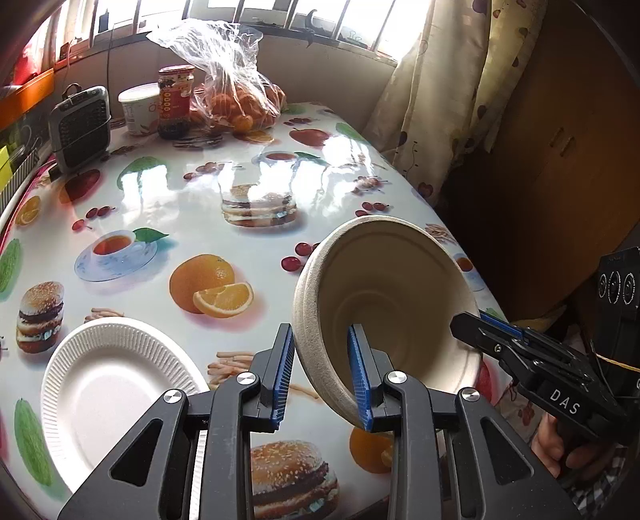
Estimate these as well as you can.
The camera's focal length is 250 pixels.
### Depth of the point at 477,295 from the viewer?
29.8 cm

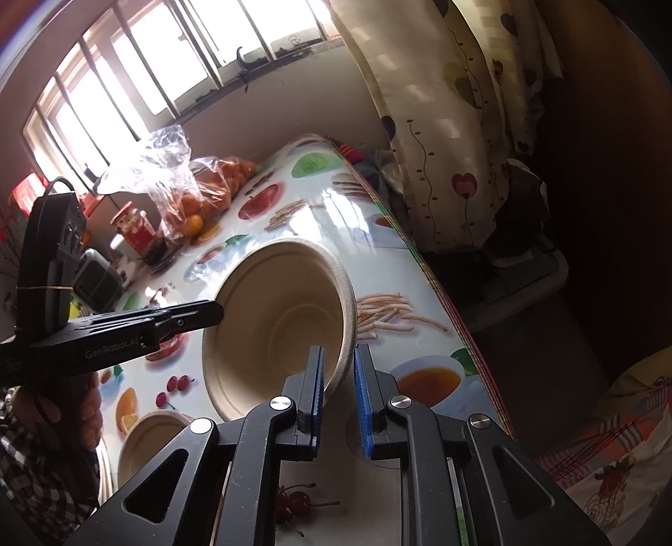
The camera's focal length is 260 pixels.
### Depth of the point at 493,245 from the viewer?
49.2 cm

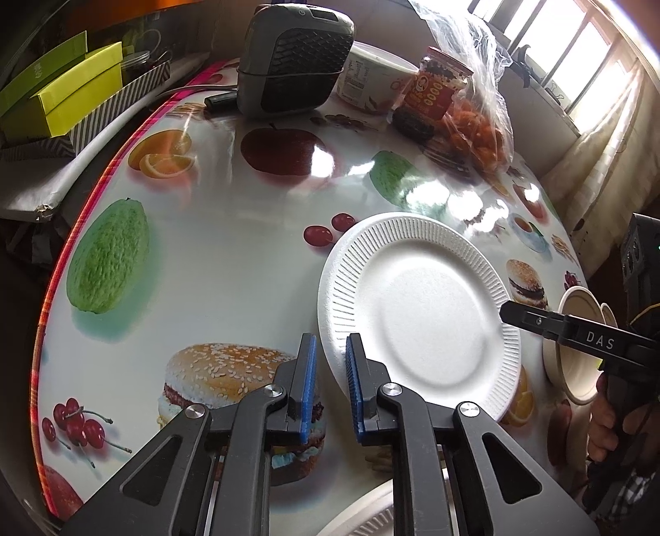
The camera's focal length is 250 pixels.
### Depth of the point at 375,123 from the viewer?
28.7 cm

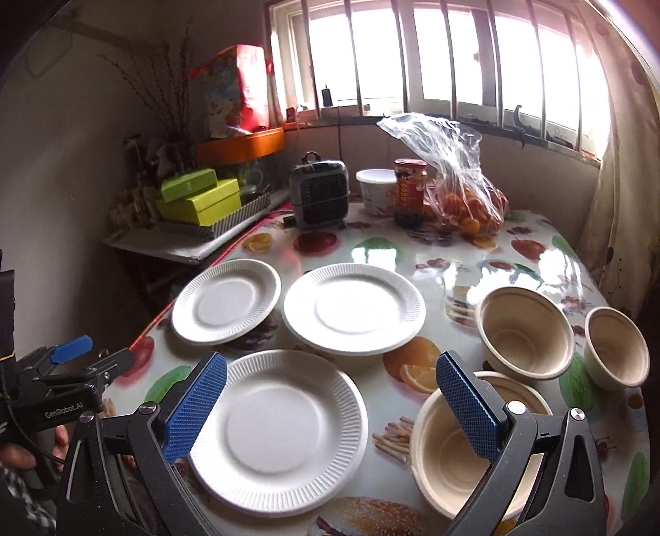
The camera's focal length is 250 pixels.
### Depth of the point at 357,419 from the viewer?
19.6 cm

